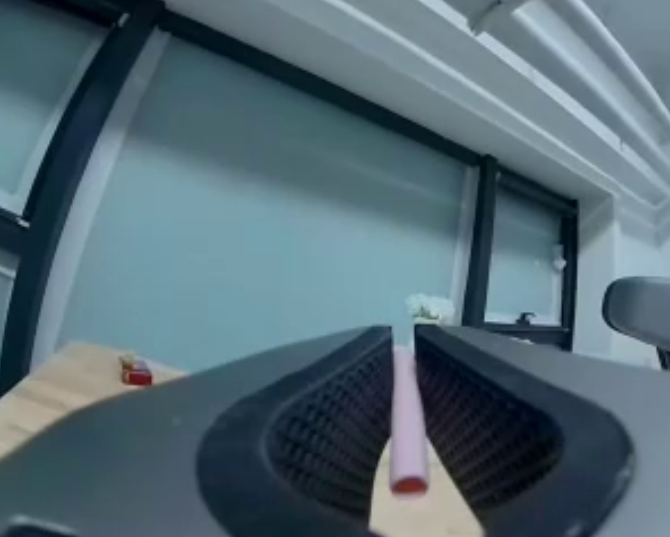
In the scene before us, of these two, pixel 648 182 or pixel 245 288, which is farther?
pixel 648 182

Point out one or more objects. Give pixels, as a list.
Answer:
- straw [406, 418]

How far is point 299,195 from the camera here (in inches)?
49.51

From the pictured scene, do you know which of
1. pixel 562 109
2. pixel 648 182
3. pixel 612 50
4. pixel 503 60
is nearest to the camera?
pixel 612 50

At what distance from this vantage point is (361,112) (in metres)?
1.305

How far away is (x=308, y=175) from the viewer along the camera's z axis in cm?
126.8

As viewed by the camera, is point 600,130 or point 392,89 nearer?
point 392,89

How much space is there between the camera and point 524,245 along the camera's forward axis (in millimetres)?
1778

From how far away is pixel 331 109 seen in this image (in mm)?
1288

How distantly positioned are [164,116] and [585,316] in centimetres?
238.6

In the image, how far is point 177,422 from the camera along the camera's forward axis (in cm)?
7.3

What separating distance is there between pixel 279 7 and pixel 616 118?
1.635 m

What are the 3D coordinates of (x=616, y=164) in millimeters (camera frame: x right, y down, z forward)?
(1748, -532, 1624)

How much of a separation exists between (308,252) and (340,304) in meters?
0.235

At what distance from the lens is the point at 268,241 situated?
1.224 m

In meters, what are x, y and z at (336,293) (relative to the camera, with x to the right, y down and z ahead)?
(0.004, 0.095, 1.342)

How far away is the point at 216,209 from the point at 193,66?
52.5 centimetres

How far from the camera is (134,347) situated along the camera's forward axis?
3.520 feet
